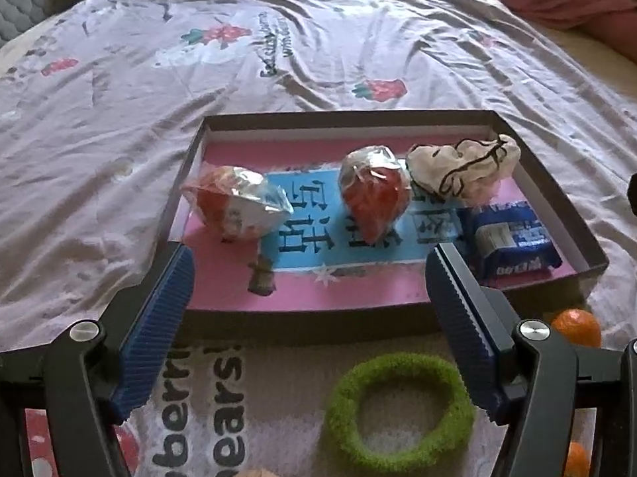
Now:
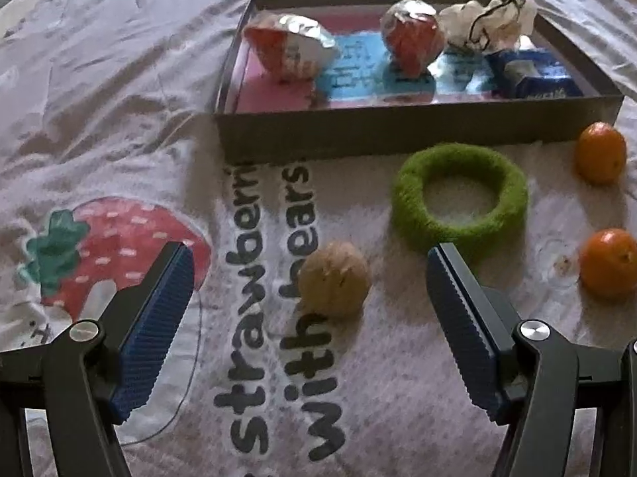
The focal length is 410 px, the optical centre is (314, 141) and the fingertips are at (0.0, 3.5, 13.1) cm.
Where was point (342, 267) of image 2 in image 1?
out of view
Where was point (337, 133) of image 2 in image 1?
[273, 328]
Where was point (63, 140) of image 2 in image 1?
[4, 277]
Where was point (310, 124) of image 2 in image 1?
[242, 321]
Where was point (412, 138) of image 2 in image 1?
[357, 335]
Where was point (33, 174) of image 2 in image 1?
out of view
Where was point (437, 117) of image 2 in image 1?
[386, 315]
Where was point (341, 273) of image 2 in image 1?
out of view
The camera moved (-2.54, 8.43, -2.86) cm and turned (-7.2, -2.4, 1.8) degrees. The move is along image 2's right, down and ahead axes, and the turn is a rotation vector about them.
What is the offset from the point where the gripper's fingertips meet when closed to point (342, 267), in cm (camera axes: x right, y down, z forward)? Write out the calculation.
Match in image 1: out of view, so can't triangulate
Depth ≈ 17.2 cm
Right of the camera ≈ 1.2 cm
Down from the camera ≈ 5.5 cm
Offset = (right, down, depth) − fingertips = (1.2, 5.5, 17.2) − (0.0, 3.5, 13.1) = (1.2, 2.0, 4.1) cm
Between the fingers? no
